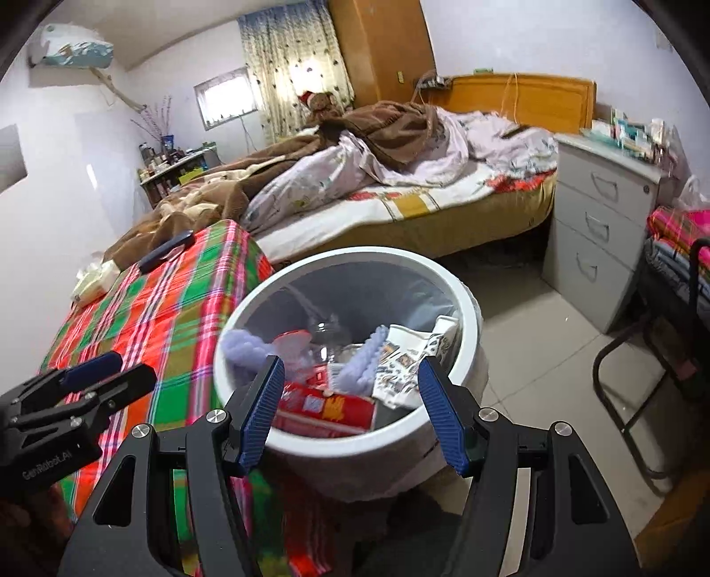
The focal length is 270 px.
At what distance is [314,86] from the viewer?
206.5cm

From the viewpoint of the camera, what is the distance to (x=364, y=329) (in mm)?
352

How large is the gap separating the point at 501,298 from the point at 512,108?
1.017 metres

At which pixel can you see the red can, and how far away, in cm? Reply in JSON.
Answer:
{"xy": [328, 411], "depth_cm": 19.3}

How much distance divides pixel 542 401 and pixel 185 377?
776 millimetres

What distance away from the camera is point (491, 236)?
74.5 cm

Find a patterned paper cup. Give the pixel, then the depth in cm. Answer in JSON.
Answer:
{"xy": [401, 360], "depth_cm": 23.8}

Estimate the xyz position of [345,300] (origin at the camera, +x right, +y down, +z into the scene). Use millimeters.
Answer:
(-4, 8, 342)

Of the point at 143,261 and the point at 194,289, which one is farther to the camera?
the point at 143,261

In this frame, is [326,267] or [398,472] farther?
[326,267]

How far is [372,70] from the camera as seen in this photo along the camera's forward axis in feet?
4.948

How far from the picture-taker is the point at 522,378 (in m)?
0.624

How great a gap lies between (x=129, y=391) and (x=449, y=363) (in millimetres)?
217

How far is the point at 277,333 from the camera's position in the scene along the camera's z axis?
0.318 meters

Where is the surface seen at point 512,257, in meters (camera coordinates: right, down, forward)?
(0.693, -0.156, 1.000)

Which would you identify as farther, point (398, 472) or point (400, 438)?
point (398, 472)

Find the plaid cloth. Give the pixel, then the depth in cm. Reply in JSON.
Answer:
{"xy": [155, 311], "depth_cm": 33.1}

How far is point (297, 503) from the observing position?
0.656 feet

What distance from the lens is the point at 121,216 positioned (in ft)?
4.989

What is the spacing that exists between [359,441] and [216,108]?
2988mm
